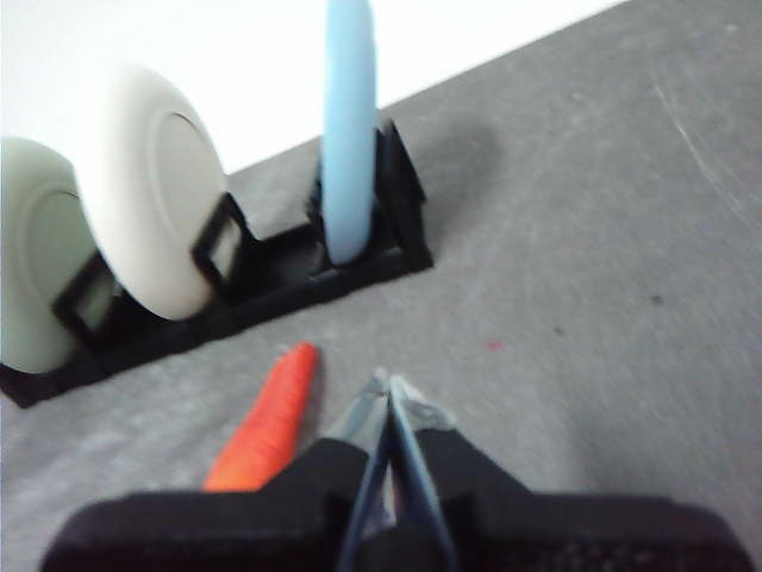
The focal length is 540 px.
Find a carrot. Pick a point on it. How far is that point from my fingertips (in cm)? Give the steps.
Where the fingertips would meet: at (389, 388), depth ~ 13.4 cm
Carrot: at (260, 447), depth ~ 28.3 cm
Forward = object depth - fingertip depth = 28.3 - 13.4 = 14.9 cm
Right of the fingertips ~ -6.8 cm
Down from the fingertips ~ 6.0 cm
Total distance = sqrt(forward**2 + right**2 + down**2) = sqrt(14.9**2 + (-6.8)**2 + 6.0**2) = 17.4 cm
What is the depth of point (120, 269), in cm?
36.0
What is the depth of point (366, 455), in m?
0.090
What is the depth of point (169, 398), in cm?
41.1
